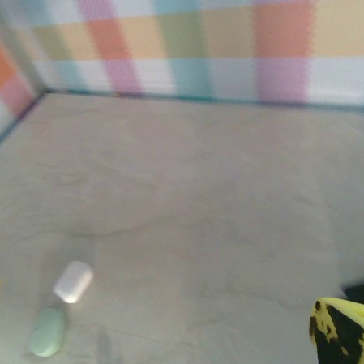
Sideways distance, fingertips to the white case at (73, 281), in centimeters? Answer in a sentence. The lateral move that lines the hand up with the white case at (73, 281) is 10.6 centimeters left.
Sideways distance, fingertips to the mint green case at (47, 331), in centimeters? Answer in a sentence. The lateral move that lines the hand up with the mint green case at (47, 331) is 13.1 centimeters left.
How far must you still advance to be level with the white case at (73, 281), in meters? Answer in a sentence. The approach-axis offset between the TCP and the white case at (73, 281) is 0.287 meters.
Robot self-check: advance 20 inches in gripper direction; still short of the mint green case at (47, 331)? no
